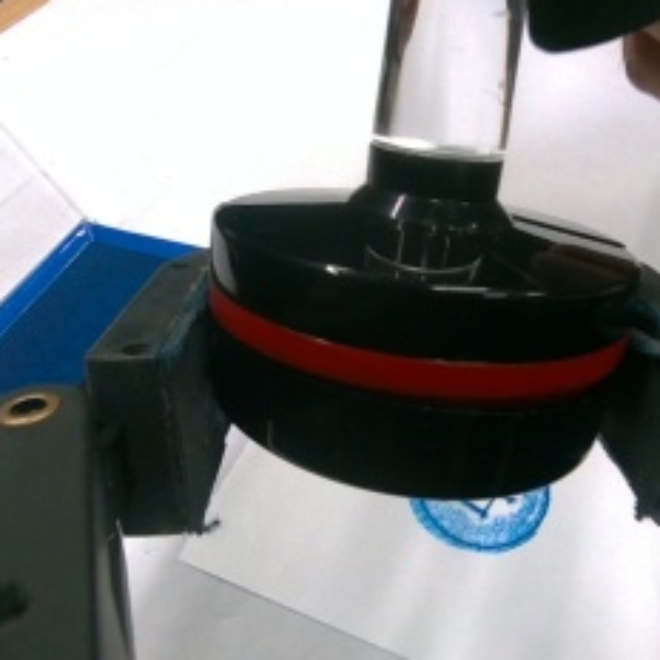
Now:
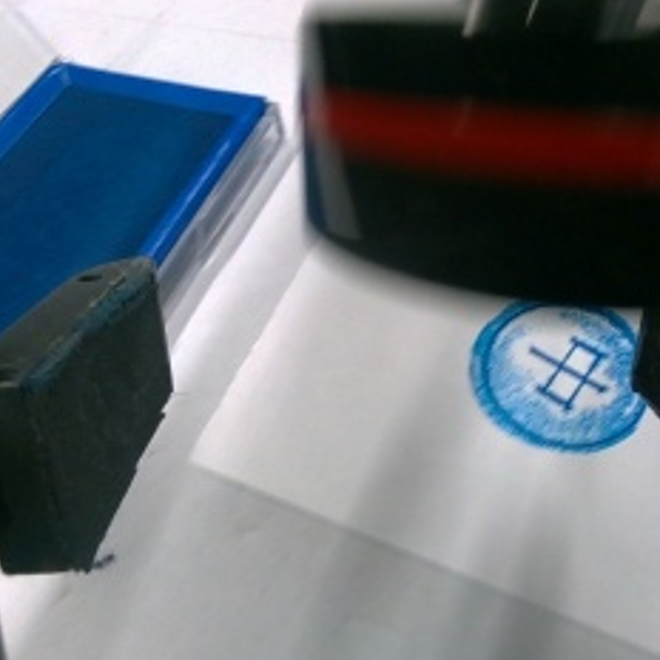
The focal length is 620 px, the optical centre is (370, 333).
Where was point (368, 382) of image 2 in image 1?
[327, 493]
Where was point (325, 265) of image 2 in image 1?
hidden
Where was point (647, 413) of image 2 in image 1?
[545, 519]
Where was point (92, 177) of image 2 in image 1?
[110, 320]
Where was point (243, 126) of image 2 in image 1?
hidden
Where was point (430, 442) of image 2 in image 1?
[375, 543]
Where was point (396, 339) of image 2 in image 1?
hidden
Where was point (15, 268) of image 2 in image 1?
hidden
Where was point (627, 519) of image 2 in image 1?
[527, 606]
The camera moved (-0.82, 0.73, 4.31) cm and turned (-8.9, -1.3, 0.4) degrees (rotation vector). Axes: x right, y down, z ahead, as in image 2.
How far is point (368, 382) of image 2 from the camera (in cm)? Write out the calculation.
Same point in image 1: (327, 493)
Lens distortion: small
Corrected for the turn = (327, 493) rotated by (8.9, 1.3, -0.4) degrees = (343, 394)
Shift in x = 343 − 368 = -25 px
Pixels from centre = 343 − 370 = -27 px
Depth = (focal length × move right − pixels from centre × move ahead) ÷ shift = (620 × (-0.82) − (-27) × 4.31) ÷ (-25) = (-508.4 − (-116.37)) ÷ (-25) = -392.03 ÷ (-25) = 15.7 cm
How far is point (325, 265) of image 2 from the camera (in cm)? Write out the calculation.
Same point in image 1: hidden, so can't triangulate
Depth by eye ≈ 17.6 cm
